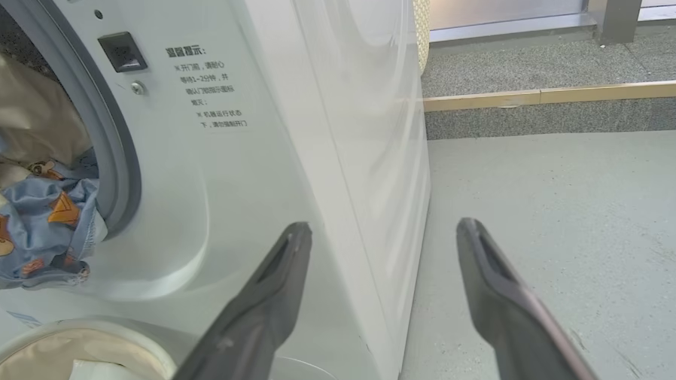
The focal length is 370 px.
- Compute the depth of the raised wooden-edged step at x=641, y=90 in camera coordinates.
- 71.6 centimetres
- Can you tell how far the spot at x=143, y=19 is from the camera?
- 19.0 centimetres
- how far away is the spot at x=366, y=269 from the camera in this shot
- 35.1 centimetres
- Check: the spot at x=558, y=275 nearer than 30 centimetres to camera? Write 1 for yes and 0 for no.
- 0
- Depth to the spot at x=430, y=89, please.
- 90.2 centimetres
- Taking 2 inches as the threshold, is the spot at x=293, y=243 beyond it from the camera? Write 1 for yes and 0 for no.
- 1
